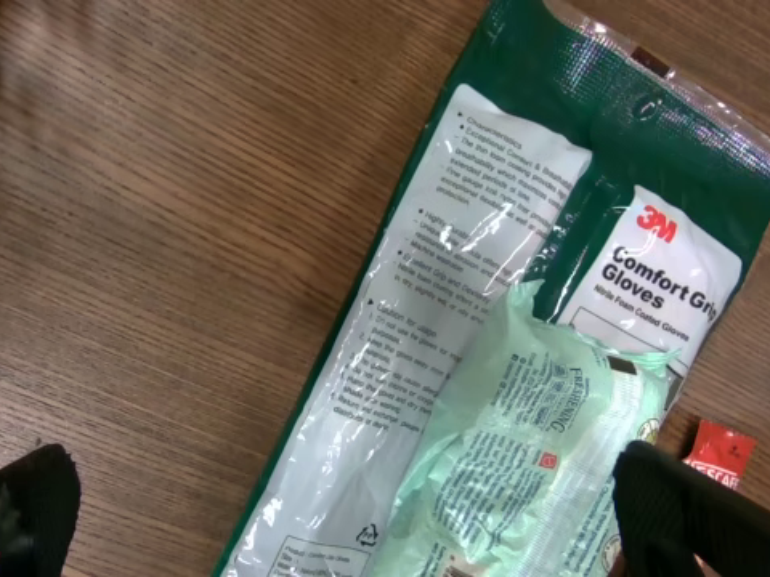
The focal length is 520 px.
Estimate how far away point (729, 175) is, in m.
0.19
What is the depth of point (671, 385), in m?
0.19
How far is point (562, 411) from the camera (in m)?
0.15
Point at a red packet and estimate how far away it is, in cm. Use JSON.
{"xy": [724, 447], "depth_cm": 20.0}
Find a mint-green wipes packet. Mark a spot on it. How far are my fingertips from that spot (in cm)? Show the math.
Where the fingertips would meet: pixel (345, 472), depth ≈ 9.5 cm
Mint-green wipes packet: pixel (549, 399), depth ≈ 14.7 cm
Forward = object depth − fingertip depth = 14.7 − 9.5 = 5.2 cm
Right of the fingertips ≈ 5.7 cm
Down from the fingertips ≈ -0.2 cm
Straight-line distance = √(forward² + right² + down²) = √(5.2² + 5.7² + (-0.2)²) = 7.7 cm
